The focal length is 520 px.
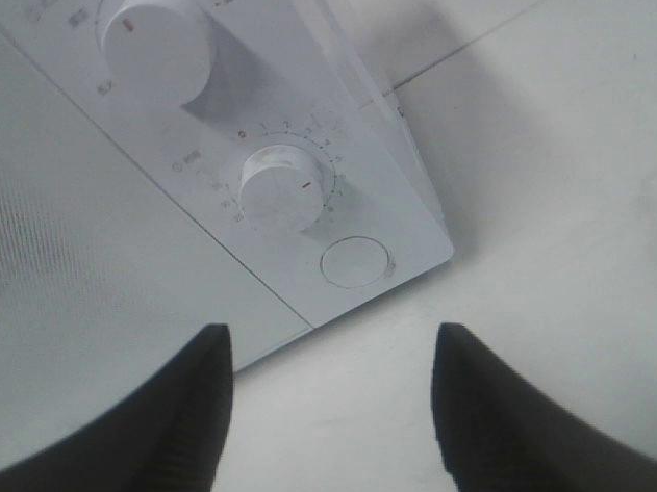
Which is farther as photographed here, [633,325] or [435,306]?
[435,306]

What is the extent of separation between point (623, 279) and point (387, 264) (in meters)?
0.107

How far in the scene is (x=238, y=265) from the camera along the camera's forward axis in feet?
0.871

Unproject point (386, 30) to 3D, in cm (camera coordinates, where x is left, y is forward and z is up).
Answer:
(-6.5, 57.5, 24.1)

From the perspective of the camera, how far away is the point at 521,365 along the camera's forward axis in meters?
0.233

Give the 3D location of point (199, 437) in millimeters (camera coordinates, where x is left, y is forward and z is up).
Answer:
(24, 99, -36)

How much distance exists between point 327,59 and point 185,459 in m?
0.159

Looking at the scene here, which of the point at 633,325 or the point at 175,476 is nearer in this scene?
the point at 175,476

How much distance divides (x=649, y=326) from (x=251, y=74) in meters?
0.188

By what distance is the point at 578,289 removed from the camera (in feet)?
0.789

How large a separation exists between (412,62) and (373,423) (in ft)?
1.153

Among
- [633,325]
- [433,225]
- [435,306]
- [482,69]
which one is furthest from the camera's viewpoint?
[482,69]

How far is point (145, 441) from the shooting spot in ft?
0.236

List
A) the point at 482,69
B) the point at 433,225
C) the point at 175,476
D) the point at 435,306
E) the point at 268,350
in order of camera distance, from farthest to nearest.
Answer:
1. the point at 482,69
2. the point at 268,350
3. the point at 435,306
4. the point at 433,225
5. the point at 175,476

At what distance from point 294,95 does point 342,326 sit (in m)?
0.153

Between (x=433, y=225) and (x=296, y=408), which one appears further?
(x=296, y=408)

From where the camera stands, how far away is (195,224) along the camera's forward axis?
0.247 m

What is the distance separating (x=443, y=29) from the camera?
0.498 meters

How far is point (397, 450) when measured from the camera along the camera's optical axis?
0.242 meters

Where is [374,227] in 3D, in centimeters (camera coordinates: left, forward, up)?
(-2.3, 25.5, 0.9)

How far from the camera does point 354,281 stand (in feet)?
0.911

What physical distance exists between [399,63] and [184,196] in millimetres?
336

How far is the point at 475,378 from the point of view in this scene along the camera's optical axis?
95 mm
